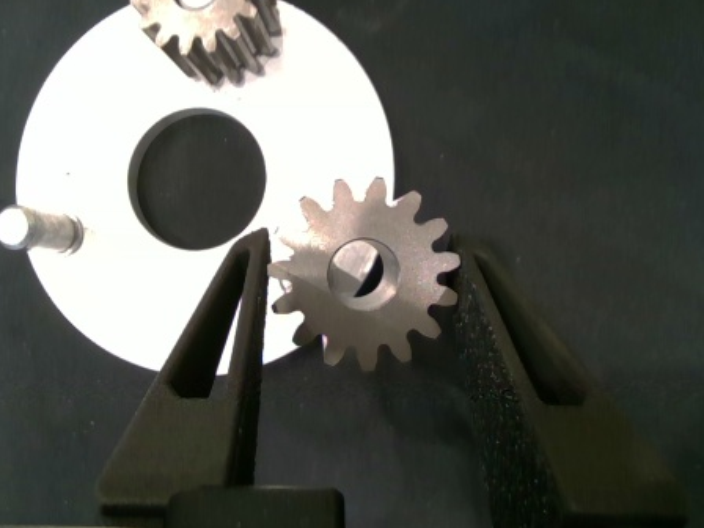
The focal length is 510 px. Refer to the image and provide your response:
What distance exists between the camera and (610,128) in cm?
17.8

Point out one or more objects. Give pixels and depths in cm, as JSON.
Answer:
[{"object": "white carrier disc", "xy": [93, 139], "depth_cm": 17.5}]

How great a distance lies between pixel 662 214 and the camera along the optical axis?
17.8 centimetres

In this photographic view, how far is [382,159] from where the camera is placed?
172mm

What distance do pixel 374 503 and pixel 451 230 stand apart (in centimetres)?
9.9

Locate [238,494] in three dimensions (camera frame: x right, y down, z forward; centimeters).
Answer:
(-1.4, 2.8, 6.1)

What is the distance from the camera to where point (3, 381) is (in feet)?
0.596

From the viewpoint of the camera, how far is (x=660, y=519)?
6.6 cm

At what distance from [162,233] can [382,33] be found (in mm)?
106

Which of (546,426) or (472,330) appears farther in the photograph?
(472,330)

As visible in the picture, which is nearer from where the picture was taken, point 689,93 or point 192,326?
point 192,326

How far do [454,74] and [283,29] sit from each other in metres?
0.061

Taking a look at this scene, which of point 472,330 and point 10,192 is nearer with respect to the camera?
point 472,330

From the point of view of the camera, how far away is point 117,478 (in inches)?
2.53

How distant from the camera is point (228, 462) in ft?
0.219

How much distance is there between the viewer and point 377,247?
112mm

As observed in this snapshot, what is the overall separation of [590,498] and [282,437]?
0.423 feet

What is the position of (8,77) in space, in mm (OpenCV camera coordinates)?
(-132, -72, 184)
